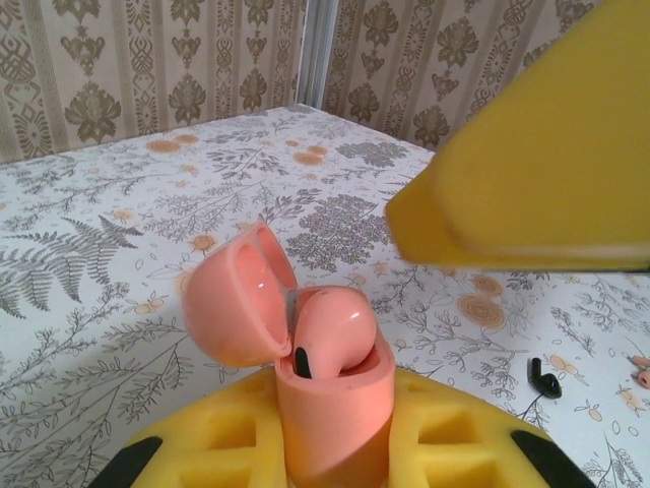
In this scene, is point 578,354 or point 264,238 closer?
point 264,238

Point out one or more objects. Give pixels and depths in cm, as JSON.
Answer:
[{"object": "pink case", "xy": [330, 408], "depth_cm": 6.1}, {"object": "black earbud", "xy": [545, 379], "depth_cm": 26.4}, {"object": "lid", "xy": [236, 295], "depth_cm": 5.9}]

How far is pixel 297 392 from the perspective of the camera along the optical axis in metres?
0.062

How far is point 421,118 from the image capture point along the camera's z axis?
70.6cm

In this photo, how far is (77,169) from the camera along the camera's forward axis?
405 mm

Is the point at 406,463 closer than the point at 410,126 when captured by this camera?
Yes

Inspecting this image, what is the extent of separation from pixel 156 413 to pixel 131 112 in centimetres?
44.0

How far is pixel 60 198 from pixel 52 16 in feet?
0.654

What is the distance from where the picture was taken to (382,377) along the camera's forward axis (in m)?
0.064

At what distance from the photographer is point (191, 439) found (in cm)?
6.3

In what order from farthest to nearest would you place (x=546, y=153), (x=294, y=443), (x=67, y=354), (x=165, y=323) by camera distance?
1. (x=165, y=323)
2. (x=67, y=354)
3. (x=294, y=443)
4. (x=546, y=153)

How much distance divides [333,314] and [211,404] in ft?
0.091

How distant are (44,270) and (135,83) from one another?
0.323m

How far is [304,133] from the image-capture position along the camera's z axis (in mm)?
613

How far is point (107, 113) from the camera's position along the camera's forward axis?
491mm

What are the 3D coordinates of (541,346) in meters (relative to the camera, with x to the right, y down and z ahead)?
(0.165, 0.079, 0.304)

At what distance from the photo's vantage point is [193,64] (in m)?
0.566

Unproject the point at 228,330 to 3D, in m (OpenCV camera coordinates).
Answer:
(-0.015, 0.013, 0.060)
